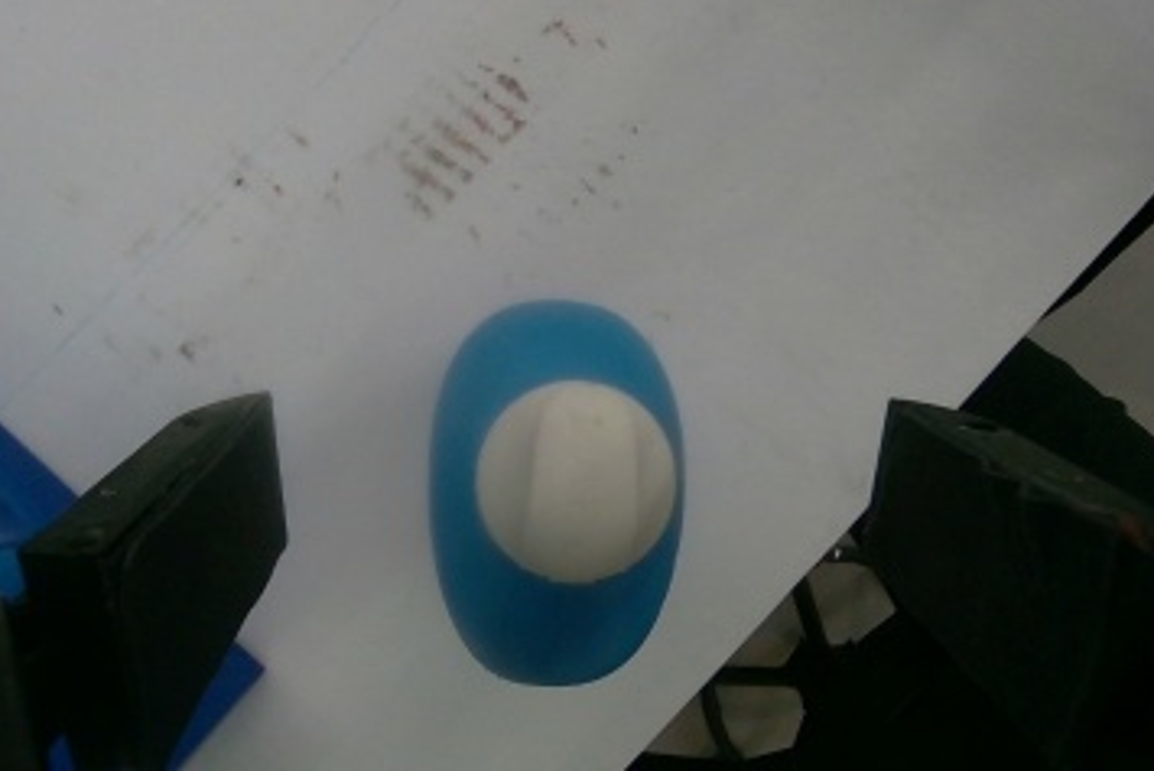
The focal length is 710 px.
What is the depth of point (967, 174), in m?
0.312
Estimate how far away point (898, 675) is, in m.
0.529
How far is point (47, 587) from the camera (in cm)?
6.1
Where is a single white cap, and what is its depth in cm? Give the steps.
Pixel: (577, 479)
Edges: (506, 552), (646, 411)
Span in pixels = sqrt((646 - 506)^2 + (552 - 411)^2) = 199 px
Real span: about 3.1 cm
Depth = focal length * real span / span in pixels = 710 * 3.1 / 199 = 11.1 cm
